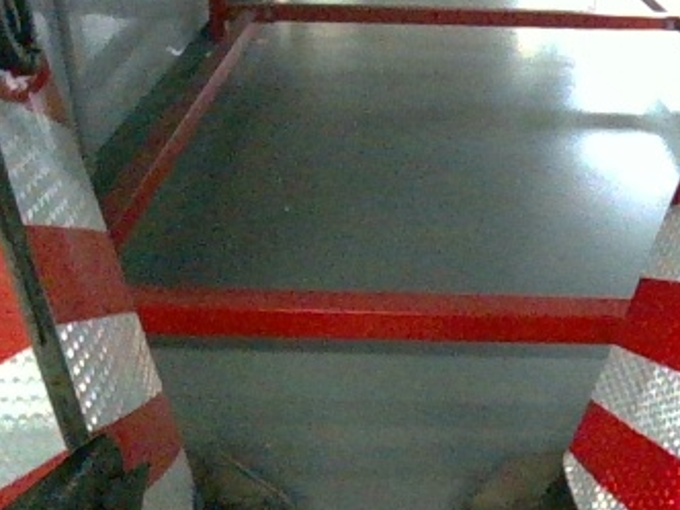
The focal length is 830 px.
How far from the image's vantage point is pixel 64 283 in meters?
0.465

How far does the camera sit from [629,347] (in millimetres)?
613

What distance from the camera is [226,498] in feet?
2.437

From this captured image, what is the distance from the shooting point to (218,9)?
6.692ft

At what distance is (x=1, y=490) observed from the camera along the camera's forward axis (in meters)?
0.465

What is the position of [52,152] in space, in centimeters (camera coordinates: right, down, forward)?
(-15.8, -5.6, 47.5)

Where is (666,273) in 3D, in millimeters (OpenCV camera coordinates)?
(231, 13, 568)

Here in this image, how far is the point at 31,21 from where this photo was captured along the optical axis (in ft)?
1.497

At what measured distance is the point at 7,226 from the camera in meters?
0.422

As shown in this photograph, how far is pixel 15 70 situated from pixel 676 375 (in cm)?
44.1

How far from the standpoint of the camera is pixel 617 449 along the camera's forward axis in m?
0.618

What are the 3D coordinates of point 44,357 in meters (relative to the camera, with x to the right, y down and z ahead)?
(-0.154, 0.054, 0.447)

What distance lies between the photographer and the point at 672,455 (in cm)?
53.9
